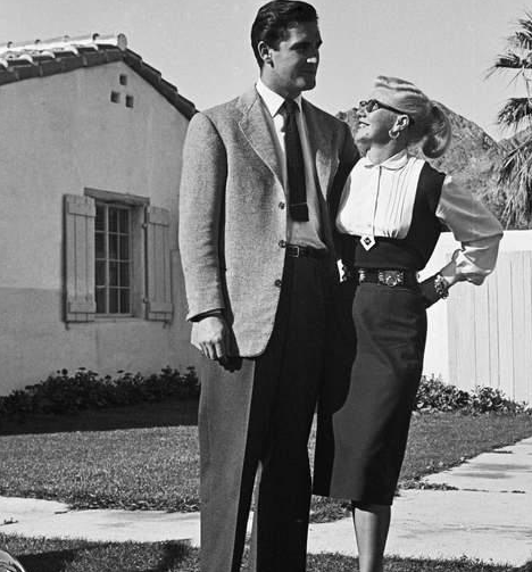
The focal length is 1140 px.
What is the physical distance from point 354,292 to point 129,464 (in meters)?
3.77

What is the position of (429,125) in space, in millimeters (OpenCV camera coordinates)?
(497, -489, 3454)

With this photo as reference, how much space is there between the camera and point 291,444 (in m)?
3.47

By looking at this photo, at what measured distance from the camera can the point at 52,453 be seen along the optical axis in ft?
24.8

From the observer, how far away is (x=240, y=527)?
3326mm

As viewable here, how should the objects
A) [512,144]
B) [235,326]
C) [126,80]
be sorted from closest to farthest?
[235,326], [126,80], [512,144]

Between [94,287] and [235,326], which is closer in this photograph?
[235,326]

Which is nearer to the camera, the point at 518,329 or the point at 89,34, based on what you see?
the point at 518,329

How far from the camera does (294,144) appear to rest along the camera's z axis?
11.6ft

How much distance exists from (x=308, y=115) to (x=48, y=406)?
7143 mm

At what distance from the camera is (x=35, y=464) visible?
6973mm

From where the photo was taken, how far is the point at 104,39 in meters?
11.8

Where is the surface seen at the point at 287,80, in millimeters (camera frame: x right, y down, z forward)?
(64, -626, 3469)

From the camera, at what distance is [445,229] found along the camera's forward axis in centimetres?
354

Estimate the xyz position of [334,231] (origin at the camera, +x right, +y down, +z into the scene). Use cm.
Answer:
(21, -17, 353)

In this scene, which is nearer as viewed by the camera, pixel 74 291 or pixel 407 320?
pixel 407 320

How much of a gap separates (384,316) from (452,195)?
427 millimetres

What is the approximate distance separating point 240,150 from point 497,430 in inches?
230

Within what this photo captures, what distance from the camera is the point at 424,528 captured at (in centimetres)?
487

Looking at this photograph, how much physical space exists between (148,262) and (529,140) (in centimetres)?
909

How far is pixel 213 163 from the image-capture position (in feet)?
11.1

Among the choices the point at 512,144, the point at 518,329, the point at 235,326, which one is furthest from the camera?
the point at 512,144

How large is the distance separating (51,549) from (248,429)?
4.87 ft
